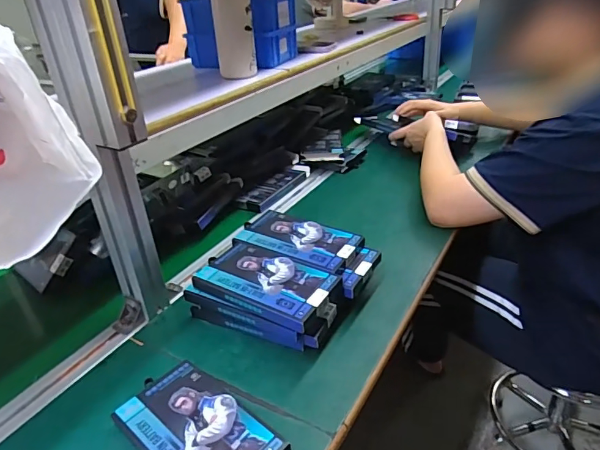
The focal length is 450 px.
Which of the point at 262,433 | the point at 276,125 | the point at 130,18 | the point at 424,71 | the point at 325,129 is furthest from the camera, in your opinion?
the point at 130,18

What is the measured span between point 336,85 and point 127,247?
3.051ft

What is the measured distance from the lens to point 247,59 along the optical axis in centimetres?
77.6

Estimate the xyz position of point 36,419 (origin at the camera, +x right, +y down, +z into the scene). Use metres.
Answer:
(-0.284, 0.210, 0.493)

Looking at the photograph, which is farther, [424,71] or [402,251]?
[424,71]

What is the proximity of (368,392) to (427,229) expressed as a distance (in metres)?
0.38

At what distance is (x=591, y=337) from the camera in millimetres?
772

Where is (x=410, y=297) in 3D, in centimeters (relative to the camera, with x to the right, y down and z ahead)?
(15.3, 10.0, 62.2)

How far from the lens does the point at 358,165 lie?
3.291 feet

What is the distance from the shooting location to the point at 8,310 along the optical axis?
2.681 ft

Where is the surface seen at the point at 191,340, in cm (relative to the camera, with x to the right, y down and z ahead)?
(-13.7, 14.7, 57.5)

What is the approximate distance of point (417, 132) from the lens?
3.247 feet

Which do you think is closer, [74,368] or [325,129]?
[74,368]

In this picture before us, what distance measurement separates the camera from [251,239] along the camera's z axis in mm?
641

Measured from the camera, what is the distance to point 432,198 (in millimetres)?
769

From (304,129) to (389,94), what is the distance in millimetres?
364

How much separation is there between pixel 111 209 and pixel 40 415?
23.7 centimetres

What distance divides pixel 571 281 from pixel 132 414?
2.350ft

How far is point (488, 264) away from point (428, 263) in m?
0.35

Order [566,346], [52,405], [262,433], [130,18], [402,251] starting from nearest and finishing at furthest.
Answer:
[262,433]
[52,405]
[402,251]
[566,346]
[130,18]

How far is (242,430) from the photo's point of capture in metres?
0.44

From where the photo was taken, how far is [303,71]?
86.5 cm

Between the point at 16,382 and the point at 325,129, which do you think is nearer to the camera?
the point at 16,382
